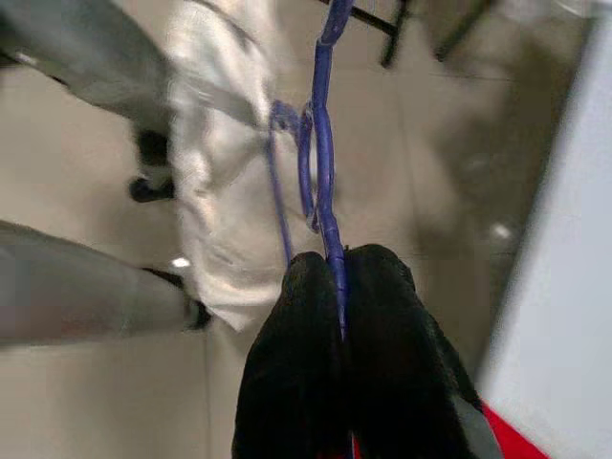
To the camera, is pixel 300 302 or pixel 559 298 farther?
pixel 559 298

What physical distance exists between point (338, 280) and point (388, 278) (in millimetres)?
11

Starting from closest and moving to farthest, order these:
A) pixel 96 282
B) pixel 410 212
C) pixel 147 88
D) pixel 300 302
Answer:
pixel 300 302, pixel 96 282, pixel 147 88, pixel 410 212

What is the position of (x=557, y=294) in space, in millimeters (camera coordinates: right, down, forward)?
(160, 42, 241)

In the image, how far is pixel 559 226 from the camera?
0.253 m

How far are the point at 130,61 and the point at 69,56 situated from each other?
0.241 feet

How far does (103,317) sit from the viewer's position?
13.65 inches

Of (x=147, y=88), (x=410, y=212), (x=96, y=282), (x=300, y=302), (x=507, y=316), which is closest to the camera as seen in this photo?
(x=300, y=302)

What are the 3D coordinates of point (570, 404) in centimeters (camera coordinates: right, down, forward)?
(15.8, 10.5, 22.7)

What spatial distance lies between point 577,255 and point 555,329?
53 millimetres

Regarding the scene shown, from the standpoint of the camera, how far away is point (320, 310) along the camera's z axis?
7.0 cm

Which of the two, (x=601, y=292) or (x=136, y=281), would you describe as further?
(x=136, y=281)

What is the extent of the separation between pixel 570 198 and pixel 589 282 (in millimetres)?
57

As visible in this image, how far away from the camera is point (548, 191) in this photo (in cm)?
25.6

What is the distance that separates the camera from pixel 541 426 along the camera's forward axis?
22.0cm

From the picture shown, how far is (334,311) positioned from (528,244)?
0.219 metres

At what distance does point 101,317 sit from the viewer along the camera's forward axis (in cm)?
34.4

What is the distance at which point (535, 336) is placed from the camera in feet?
0.757

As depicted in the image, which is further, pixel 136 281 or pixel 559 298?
pixel 136 281

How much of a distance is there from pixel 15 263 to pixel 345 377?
0.276m

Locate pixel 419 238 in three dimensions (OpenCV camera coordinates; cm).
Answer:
(31.6, 3.1, 105.7)

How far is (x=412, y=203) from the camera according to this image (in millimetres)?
1080

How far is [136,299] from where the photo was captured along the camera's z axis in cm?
38.8
